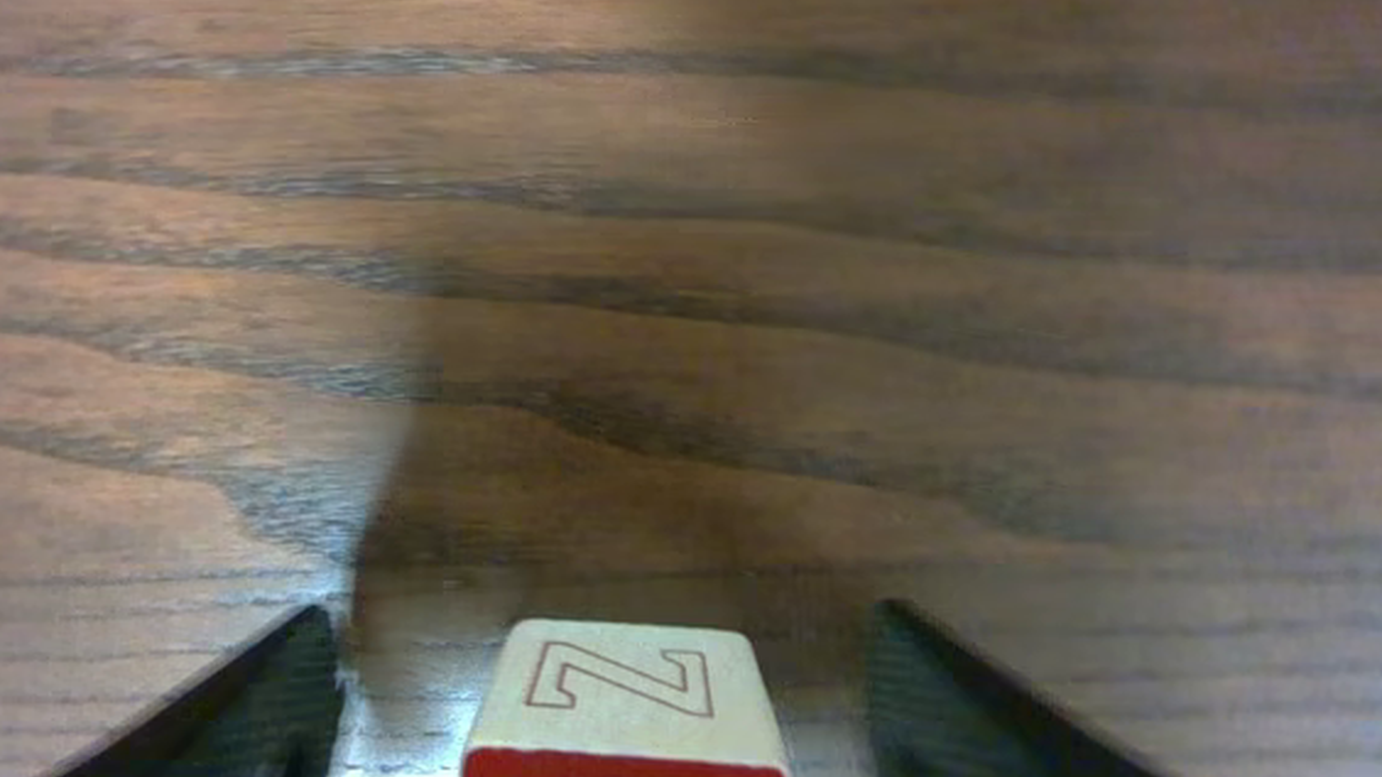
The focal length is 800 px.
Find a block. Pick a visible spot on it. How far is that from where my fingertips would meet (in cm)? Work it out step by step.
Where the fingertips would meet: at (591, 666), depth: about 9.5 cm
Block: at (626, 731), depth: about 7.3 cm
Forward = object depth - fingertip depth = 7.3 - 9.5 = -2.2 cm
Right of the fingertips: about 0.3 cm
Down from the fingertips: about -0.2 cm
Distance = sqrt(forward^2 + right^2 + down^2) = sqrt((-2.2)^2 + 0.3^2 + (-0.2)^2) = 2.2 cm
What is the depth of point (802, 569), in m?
0.099
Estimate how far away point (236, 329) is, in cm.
10.2
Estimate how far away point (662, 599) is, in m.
0.100
